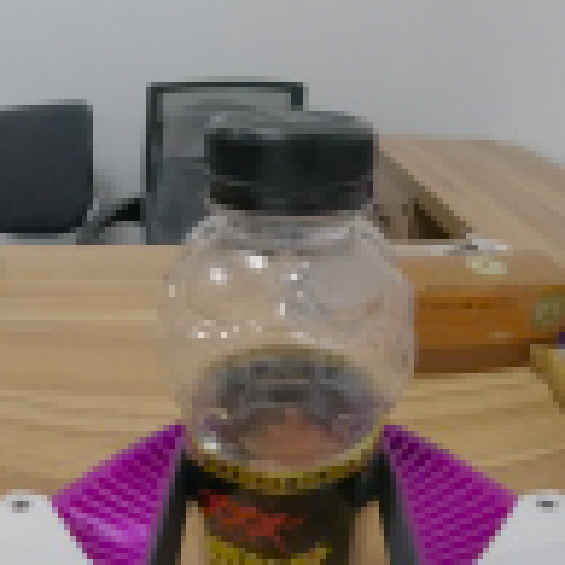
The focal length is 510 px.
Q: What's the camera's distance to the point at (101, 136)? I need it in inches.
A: 64.2 inches
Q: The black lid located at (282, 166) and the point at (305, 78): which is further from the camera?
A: the point at (305, 78)
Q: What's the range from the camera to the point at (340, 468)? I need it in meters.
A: 0.131 meters
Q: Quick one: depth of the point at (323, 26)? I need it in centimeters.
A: 153.0 centimeters
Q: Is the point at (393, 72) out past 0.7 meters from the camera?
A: yep
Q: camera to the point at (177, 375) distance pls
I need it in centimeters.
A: 12.7 centimeters
